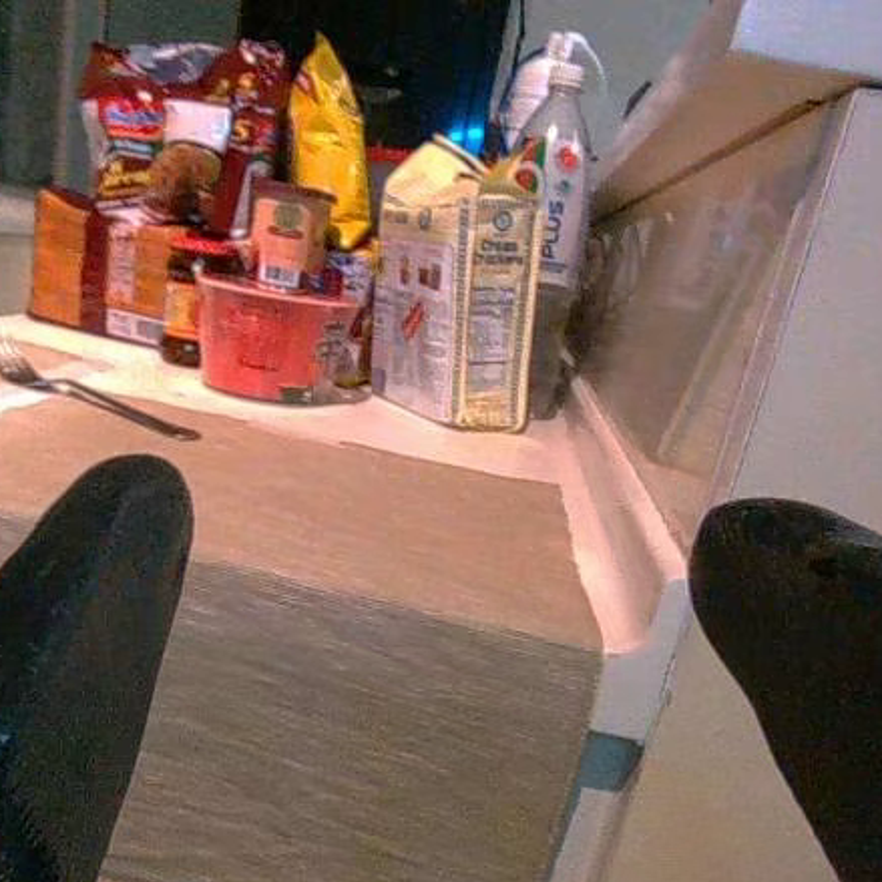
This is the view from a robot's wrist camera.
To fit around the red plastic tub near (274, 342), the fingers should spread 10.4cm.
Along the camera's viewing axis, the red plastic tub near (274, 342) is 57.9cm out.
